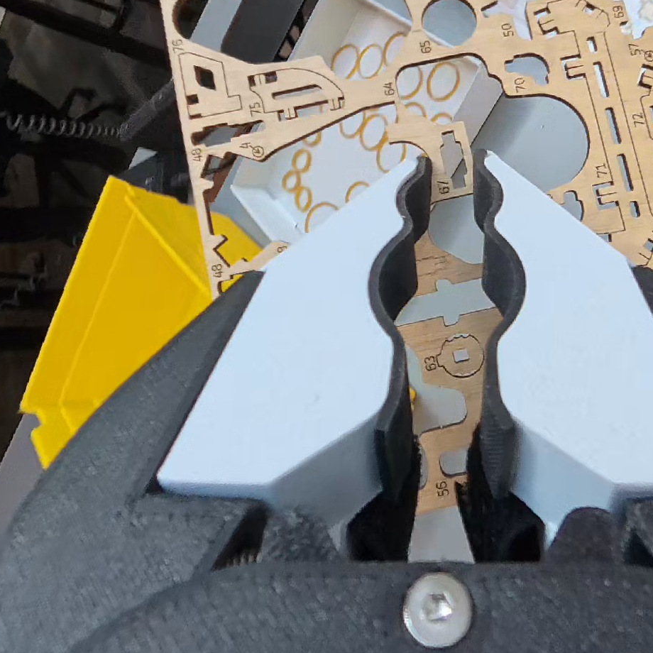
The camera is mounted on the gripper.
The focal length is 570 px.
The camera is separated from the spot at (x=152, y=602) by 2.4 in.
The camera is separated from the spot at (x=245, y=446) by 3.0 in.
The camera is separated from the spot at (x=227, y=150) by 6.1 in.
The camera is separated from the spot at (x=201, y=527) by 2.8 in.
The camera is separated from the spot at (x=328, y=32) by 16.7 in.
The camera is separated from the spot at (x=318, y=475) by 2.9 in.
